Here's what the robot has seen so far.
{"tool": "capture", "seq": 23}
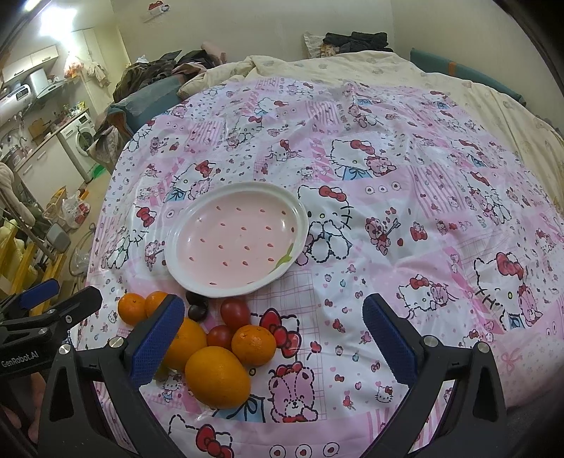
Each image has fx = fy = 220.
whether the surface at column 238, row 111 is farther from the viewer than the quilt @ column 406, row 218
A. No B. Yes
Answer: B.
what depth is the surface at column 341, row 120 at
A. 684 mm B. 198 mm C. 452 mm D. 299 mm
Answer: C.
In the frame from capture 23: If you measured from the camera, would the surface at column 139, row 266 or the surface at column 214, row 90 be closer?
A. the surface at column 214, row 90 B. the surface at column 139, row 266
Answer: B.
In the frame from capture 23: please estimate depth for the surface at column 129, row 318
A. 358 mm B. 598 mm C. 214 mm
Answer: C.
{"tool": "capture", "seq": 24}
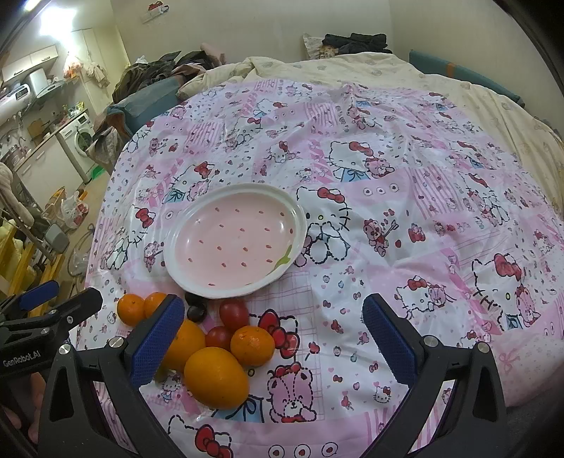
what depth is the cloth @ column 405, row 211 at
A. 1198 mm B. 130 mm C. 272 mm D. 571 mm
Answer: C.
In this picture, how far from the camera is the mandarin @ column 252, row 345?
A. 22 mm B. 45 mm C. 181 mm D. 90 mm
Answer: C.
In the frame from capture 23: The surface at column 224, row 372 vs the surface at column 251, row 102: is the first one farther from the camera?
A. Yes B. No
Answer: B.
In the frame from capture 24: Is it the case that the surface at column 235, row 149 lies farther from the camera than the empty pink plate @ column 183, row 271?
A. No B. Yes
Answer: B.
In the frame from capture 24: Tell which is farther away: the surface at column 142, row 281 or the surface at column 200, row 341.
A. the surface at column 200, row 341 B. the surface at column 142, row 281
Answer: B.
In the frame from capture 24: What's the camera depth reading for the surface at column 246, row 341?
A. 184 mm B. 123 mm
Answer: A.
